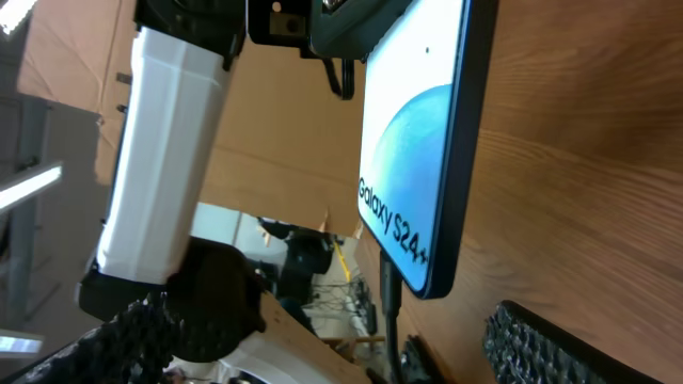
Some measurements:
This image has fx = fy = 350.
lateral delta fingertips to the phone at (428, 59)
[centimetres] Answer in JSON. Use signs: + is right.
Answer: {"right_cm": 2.4}
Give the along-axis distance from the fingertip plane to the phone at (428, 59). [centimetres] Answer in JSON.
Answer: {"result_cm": 2.6}
